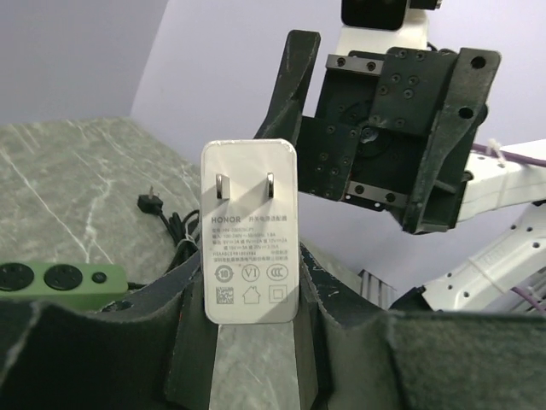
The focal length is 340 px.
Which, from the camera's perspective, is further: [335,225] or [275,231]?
[335,225]

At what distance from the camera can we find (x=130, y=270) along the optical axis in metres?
0.45

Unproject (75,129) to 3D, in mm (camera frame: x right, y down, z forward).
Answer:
(-395, -156, 666)

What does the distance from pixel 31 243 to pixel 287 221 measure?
433mm

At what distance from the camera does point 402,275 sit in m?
0.78

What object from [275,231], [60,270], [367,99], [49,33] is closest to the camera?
[275,231]

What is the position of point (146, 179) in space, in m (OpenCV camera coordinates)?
(-0.244, -0.053, 0.648)

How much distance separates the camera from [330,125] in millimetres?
209

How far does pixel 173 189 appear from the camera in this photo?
672 millimetres

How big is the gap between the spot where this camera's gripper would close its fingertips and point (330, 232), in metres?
0.66

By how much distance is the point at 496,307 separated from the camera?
26.90 inches

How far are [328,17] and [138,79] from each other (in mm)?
467

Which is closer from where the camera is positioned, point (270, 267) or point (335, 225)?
point (270, 267)

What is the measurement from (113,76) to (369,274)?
29.06 inches

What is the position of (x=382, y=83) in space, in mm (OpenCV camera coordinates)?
(66, -74, 197)

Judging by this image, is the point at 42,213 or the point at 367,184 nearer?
the point at 367,184

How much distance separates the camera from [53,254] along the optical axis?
408mm

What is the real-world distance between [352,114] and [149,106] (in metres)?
0.74

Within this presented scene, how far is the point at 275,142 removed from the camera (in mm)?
96

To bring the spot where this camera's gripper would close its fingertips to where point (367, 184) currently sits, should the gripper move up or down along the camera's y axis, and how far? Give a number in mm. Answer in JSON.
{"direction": "up", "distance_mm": 32}

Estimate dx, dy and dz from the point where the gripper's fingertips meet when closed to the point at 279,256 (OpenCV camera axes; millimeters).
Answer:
(8, -4, -54)

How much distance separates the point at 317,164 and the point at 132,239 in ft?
1.25

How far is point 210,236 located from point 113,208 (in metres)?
0.50

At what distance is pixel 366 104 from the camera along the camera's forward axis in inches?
8.22

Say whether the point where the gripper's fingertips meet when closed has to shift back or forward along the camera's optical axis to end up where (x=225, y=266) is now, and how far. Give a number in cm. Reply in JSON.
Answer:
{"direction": "back", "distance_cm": 5.3}

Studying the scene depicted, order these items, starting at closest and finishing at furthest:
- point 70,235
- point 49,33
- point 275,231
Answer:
point 275,231 < point 70,235 < point 49,33

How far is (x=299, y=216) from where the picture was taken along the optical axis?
797mm
